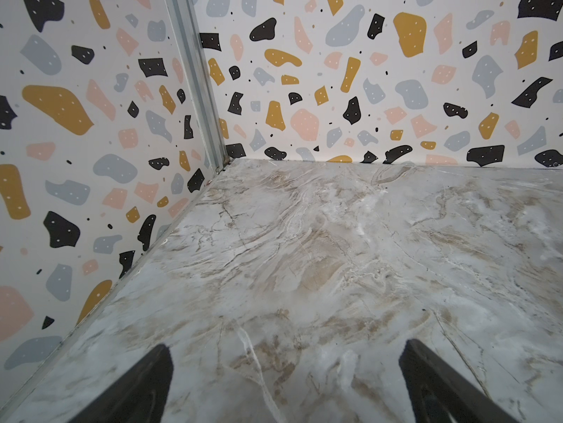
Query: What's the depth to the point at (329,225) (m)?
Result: 0.319 metres
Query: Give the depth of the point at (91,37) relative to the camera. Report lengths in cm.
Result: 29.6 centimetres
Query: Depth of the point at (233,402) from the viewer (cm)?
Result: 17.3 centimetres
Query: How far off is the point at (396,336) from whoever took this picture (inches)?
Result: 7.8 inches
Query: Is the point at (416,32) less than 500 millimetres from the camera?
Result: yes
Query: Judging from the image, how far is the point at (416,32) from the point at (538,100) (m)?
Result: 0.218 metres
